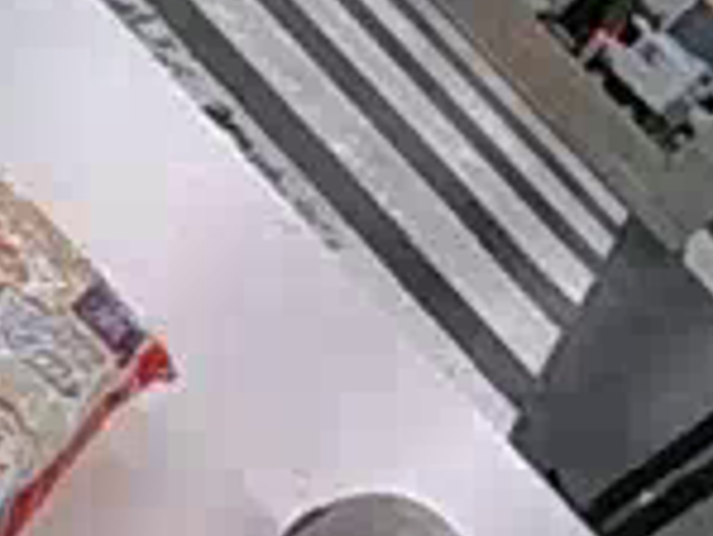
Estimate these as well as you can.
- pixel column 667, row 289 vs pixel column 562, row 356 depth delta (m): 2.12
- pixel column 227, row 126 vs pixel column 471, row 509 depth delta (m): 2.18
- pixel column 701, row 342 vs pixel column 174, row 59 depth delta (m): 2.53
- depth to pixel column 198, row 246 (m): 0.55
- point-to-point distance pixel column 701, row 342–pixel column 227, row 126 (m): 3.41
